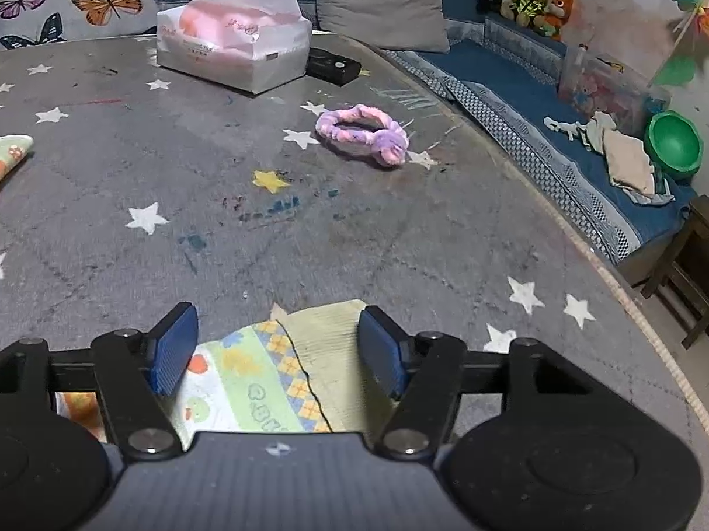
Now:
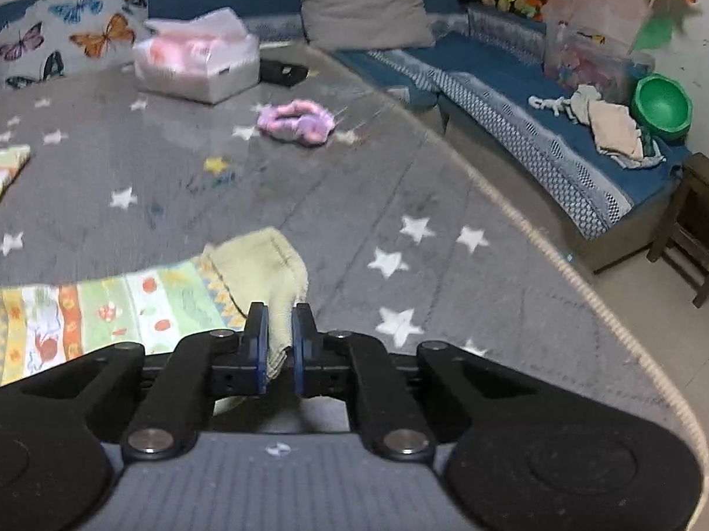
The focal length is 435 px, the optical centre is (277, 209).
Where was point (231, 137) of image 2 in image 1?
[283, 142]
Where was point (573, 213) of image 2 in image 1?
hidden
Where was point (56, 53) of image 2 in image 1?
[57, 16]
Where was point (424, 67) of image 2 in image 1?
[439, 73]
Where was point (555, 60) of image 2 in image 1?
[571, 83]
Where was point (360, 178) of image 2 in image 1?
[450, 220]
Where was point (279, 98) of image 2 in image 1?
[333, 98]
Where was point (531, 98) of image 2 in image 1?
[546, 119]
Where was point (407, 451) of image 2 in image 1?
on the gripper
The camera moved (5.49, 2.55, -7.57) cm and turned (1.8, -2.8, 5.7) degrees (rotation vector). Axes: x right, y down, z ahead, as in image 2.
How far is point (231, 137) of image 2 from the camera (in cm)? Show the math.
Match in image 1: (283, 142)
Lens distortion: small
With the camera's turn undone = (283, 142) rotated by (-1.8, 2.8, -5.7) degrees = (298, 154)
Parallax in x = 298 - 231 = 67 px
Pixels from centre = 298 - 277 = 21 px
Depth = (focal length * move right - pixels from centre * move ahead) / parallax = (435 * 5.49 - 21 * (-7.57)) / 67 = (2388.15 - (-158.97)) / 67 = 2547.12 / 67 = 38.0 cm
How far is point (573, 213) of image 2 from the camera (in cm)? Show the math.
Match in image 1: hidden, so can't triangulate
Depth ≈ 92.5 cm
